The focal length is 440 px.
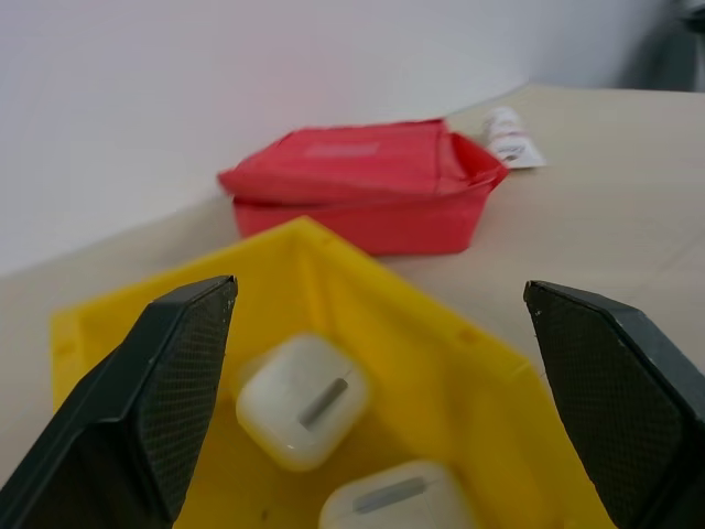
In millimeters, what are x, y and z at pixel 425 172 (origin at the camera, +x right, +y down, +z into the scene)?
(60, -75, 352)

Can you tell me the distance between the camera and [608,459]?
0.070 m

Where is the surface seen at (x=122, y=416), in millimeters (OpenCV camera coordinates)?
(-30, 20, 56)

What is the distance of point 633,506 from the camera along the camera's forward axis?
2.49 inches

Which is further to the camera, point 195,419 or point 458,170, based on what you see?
point 458,170

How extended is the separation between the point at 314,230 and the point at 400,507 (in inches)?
5.03

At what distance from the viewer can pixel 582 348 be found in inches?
3.06

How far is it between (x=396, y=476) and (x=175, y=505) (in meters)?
0.110

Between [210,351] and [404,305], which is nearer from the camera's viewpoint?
[210,351]

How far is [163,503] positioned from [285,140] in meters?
0.442

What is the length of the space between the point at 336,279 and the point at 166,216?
1.028 feet

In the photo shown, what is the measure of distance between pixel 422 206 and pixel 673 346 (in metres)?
0.248

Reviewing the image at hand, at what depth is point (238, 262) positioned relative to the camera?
0.680 ft

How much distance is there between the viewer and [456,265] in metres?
0.297

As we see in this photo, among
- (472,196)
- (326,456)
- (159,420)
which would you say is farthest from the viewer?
(472,196)

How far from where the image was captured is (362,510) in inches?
5.90

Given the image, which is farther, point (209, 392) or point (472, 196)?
point (472, 196)

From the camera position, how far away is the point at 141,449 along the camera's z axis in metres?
0.058

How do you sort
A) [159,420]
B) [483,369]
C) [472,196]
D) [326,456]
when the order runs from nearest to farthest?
[159,420], [483,369], [326,456], [472,196]

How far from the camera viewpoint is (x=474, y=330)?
0.471 feet

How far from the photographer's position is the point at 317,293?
225 mm

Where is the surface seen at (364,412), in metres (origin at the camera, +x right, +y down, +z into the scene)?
(0.006, 0.069, 0.202)

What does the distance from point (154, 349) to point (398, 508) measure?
118 mm
